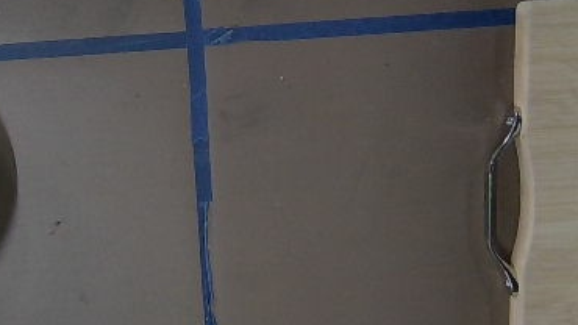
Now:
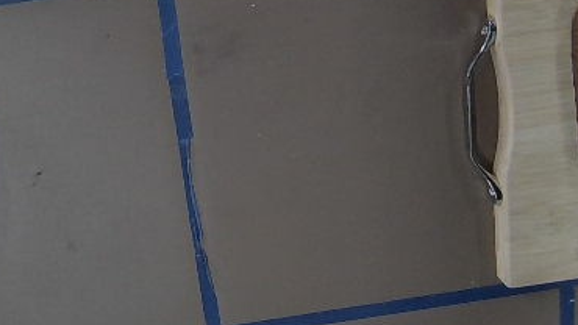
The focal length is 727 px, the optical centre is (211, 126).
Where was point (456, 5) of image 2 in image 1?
[483, 94]
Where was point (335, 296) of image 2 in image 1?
out of view
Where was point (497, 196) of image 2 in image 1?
[513, 287]
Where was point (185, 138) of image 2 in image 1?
[204, 201]
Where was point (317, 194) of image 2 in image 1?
[331, 269]
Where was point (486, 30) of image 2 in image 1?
[512, 121]
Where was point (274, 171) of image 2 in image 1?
[289, 241]
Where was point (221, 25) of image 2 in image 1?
[248, 94]
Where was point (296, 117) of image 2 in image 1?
[315, 191]
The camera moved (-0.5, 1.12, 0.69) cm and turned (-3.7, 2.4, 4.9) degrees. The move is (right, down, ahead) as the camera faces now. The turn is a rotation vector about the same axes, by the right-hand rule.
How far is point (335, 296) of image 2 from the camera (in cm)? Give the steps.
Same point in image 1: out of view, so can't triangulate
Depth by eye ≈ 48.0 cm
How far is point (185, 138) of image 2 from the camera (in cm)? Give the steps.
Same point in image 1: (204, 201)
Lens distortion: small
Without the rotation = (204, 201) rotated by (3.7, -2.4, -4.9) degrees = (178, 156)
Disparity in y = 156 - 138 = 18 px
Pixels from centre = 156 - 126 = 30 px
Depth = (focal length · move down - pixels from centre · move ahead) / disparity = (727 · 1.12 - 30 · 0.69) / 18 = (814.24 - 20.7) / 18 = 793.54 / 18 = 44.1 cm
